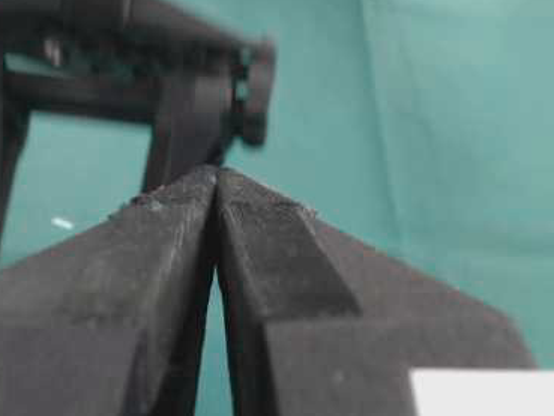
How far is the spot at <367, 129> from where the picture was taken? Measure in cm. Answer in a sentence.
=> The distance from the camera to the spot at <367, 129> is 58.8 cm.
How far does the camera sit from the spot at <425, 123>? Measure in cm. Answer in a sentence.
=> Seen from the camera, the spot at <425, 123> lies at a depth of 59.6 cm.
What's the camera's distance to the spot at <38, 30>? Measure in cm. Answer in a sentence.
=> In camera coordinates, the spot at <38, 30> has a depth of 33.9 cm.
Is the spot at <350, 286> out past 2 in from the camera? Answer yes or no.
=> Yes
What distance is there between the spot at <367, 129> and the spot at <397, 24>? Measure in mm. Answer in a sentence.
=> The vector from the spot at <367, 129> to the spot at <397, 24> has a length of 116 mm.
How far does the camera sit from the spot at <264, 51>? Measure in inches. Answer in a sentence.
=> Measured from the camera, the spot at <264, 51> is 13.6 in away.
